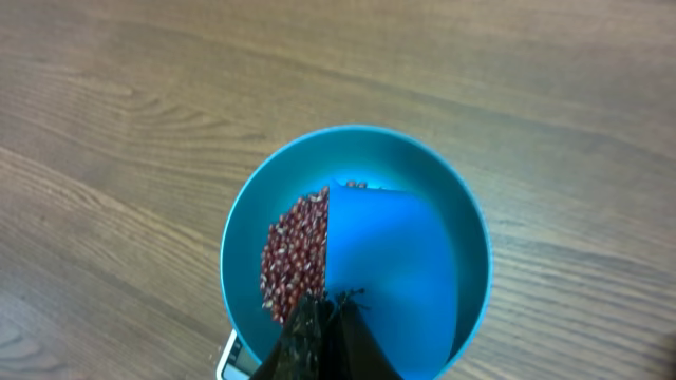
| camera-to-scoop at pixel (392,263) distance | 4.2 in. |
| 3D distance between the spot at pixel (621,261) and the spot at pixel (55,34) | 26.6 in. |
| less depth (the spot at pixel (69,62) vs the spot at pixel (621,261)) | The spot at pixel (621,261). |
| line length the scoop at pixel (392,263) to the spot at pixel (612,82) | 13.0 in. |
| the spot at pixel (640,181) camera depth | 11.1 in. |
